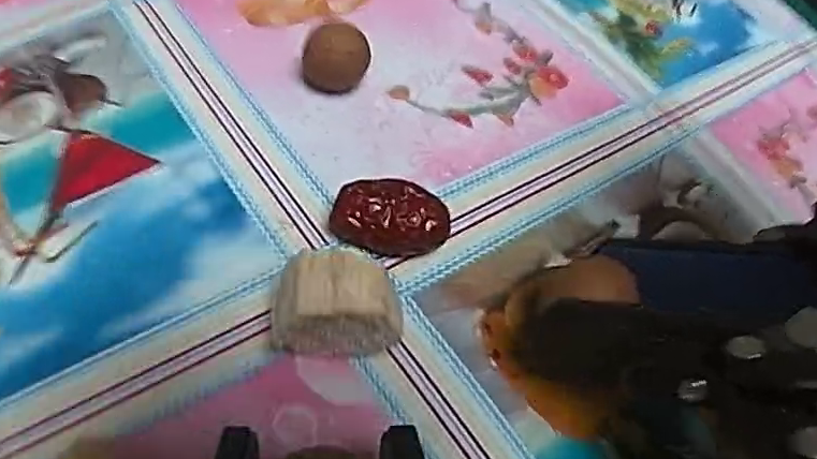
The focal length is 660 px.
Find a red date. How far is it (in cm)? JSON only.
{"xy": [383, 218], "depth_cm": 16.1}
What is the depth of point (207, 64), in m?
0.205
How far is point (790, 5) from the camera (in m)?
0.285
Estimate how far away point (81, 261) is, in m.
0.162
